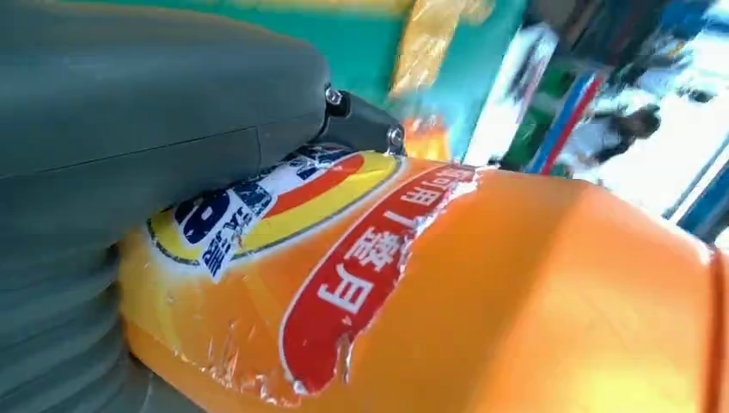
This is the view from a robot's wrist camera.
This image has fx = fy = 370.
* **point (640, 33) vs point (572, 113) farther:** point (572, 113)
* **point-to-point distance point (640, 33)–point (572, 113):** 0.67 m
